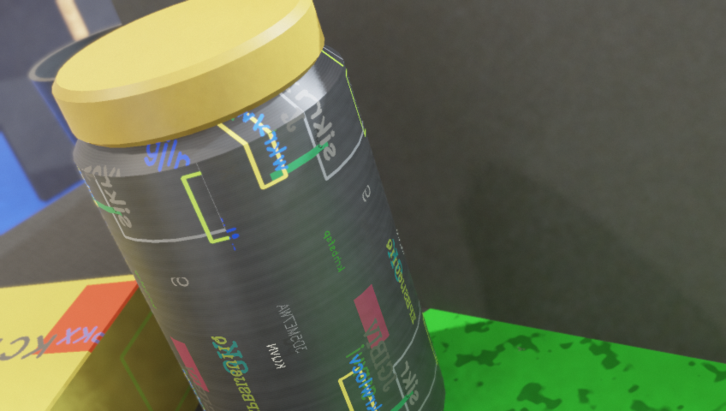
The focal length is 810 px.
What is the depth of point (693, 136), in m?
0.214
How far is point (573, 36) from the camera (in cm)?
21.7
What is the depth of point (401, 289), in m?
0.233
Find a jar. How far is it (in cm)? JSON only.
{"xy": [251, 208], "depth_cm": 19.2}
